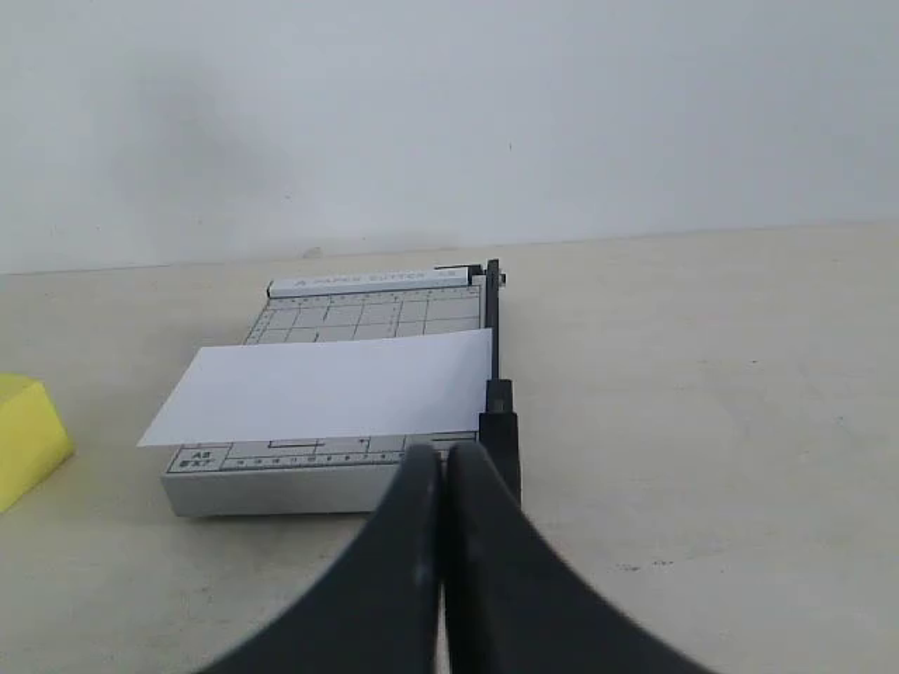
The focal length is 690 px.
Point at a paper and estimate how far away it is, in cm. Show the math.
Position in the image: (401, 385)
Endpoints: (167, 399), (487, 379)
Size in pixels = √((487 − 167)² + (399 − 379)²) = 321 px
Physical size ≈ 20.5 cm
Depth = focal length × physical size ÷ size in pixels = 690 × 20.5 ÷ 321 = 44.1 cm
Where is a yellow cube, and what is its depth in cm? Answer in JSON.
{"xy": [35, 443], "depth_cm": 44.5}
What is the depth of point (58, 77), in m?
0.644
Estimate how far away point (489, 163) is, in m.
0.646
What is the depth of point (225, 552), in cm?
38.1
